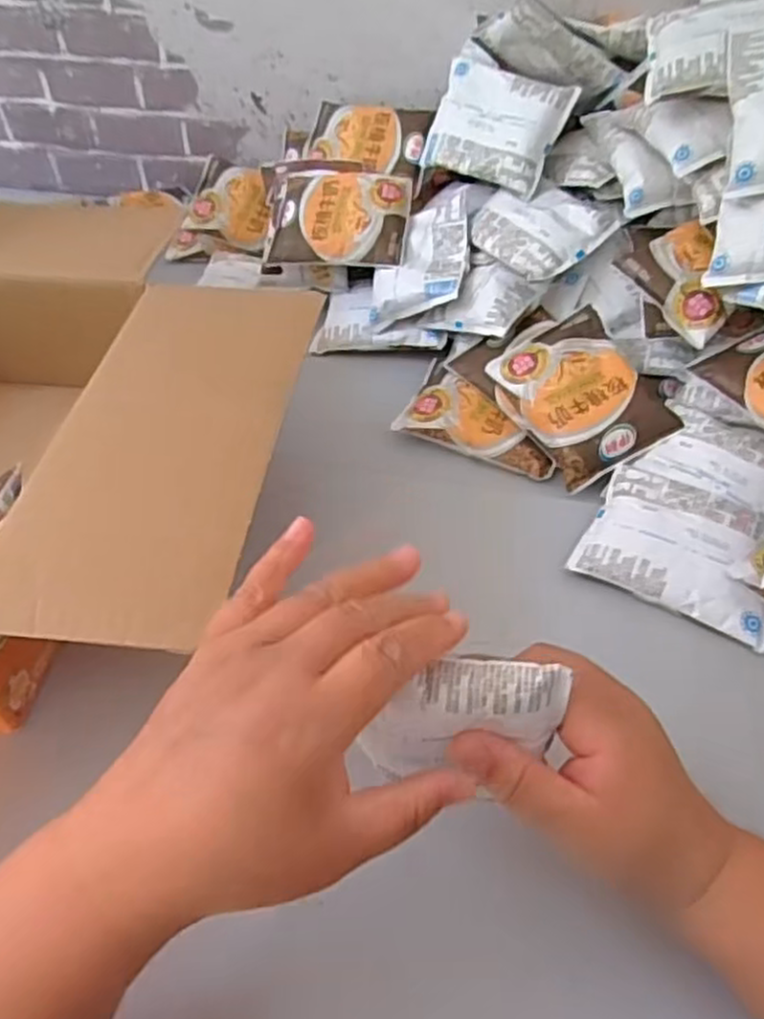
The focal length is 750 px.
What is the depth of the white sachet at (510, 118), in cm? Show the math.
Edge pixels: (439, 104), (556, 140)
Actual size ≈ 10.8 cm
Size in pixels = √((556 - 439)² + (140 - 104)²) = 122 px
Distance = focal length × actual size / size in pixels = 750 × 10.8 / 122 = 66.4 cm
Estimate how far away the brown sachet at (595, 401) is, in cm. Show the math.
Edge pixels: (528, 330), (630, 457)
Actual size ≈ 12.5 cm
Size in pixels = √((630 - 528)² + (457 - 330)²) = 163 px
Distance = focal length × actual size / size in pixels = 750 × 12.5 / 163 = 57.5 cm
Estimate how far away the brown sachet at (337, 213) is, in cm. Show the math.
Edge pixels: (269, 215), (409, 216)
Actual size ≈ 12.8 cm
Size in pixels = √((409 - 269)² + (216 - 215)²) = 140 px
Distance = focal length × actual size / size in pixels = 750 × 12.8 / 140 = 68.6 cm
